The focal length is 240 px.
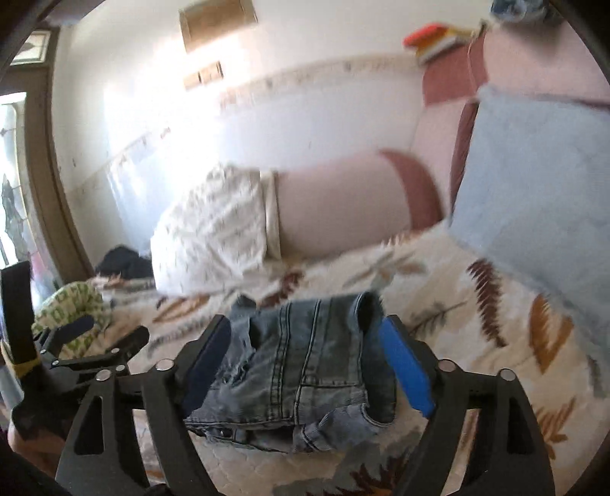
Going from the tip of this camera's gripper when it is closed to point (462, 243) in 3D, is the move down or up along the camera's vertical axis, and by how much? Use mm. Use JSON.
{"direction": "up", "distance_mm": 62}

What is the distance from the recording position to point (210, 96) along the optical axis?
0.70 m

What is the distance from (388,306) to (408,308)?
34 mm

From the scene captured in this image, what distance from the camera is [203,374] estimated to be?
0.07m

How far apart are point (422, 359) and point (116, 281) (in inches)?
34.86

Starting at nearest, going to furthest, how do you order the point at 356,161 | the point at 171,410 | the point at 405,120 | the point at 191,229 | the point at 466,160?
the point at 171,410 → the point at 466,160 → the point at 191,229 → the point at 356,161 → the point at 405,120

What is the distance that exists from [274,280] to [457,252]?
415 millimetres

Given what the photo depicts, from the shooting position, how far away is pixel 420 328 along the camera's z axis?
28.8cm

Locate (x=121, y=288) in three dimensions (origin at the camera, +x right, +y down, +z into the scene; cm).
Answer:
(-61.2, 11.4, 60.7)

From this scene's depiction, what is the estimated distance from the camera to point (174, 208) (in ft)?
2.05

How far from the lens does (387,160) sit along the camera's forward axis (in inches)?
24.15

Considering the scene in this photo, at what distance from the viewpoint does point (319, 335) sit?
0.27 m

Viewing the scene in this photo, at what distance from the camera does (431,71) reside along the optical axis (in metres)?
0.56

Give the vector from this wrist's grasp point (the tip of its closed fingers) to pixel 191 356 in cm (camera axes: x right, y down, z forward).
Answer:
(-4.3, 0.1, -5.4)

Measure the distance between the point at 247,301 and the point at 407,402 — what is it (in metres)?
0.28

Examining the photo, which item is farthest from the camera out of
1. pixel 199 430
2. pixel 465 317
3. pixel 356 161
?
pixel 356 161

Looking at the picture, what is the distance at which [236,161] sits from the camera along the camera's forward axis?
812 millimetres

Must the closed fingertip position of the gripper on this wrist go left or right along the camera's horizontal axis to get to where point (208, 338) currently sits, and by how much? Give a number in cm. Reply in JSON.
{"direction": "left", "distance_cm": 4.1}

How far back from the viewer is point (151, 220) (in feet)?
3.02

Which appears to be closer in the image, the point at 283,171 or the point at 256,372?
the point at 256,372

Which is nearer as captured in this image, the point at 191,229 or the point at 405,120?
the point at 191,229

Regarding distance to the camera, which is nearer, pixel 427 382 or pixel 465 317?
pixel 427 382

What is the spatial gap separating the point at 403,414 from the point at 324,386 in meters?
0.09

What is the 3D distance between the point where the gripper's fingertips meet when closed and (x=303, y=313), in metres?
0.16

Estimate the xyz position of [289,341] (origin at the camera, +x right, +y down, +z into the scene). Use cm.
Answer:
(-1.6, 10.2, 26.4)

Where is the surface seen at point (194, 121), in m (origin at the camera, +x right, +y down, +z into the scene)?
(-0.429, -0.523, 0.745)
